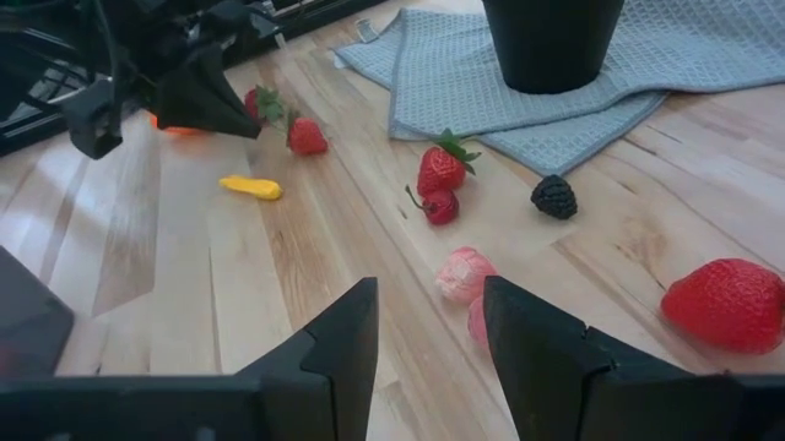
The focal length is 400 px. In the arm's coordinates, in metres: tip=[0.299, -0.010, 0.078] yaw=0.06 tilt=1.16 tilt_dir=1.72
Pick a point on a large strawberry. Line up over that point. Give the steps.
Large strawberry: pixel (724, 304)
Where the gripper would land: (463, 417)
Offset right in the picture ≈ 0.111 m
Offset up in the picture ≈ 0.025 m
Picture right, in the arm's axes = (cos(yaw), sin(yaw)) = (cos(0.06), sin(0.06)) = (0.998, 0.060)
Picture up, in the arm's axes = (-sin(yaw), cos(yaw)) = (-0.060, 0.998)
Move = offset right × picture right + offset up × picture up = 0.111 × (0.998, 0.060) + 0.025 × (-0.060, 0.998) = (0.109, 0.032) m
Goal = tip + move = (0.299, -0.010) + (0.109, 0.032) = (0.408, 0.022) m
Length of the move = √(0.109² + 0.032²) = 0.114 m
Lined up already (within 0.02 m)? 0.114 ≥ 0.02, so no
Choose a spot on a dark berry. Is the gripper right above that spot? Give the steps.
Dark berry: pixel (553, 196)
Where the gripper would land: (463, 417)
Offset right in the picture ≈ 0.068 m
Offset up in the picture ≈ 0.111 m
Picture right, in the arm's axes = (cos(yaw), sin(yaw)) = (cos(0.06), sin(0.06)) = (0.998, 0.060)
Picture up, in the arm's axes = (-sin(yaw), cos(yaw)) = (-0.060, 0.998)
Move = offset right × picture right + offset up × picture up = 0.068 × (0.998, 0.060) + 0.111 × (-0.060, 0.998) = (0.061, 0.115) m
Goal = tip + move = (0.299, -0.010) + (0.061, 0.115) = (0.360, 0.105) m
Length of the move = √(0.061² + 0.115²) = 0.130 m
Lined up (within 0.02 m)? 0.130 ≥ 0.02, so no
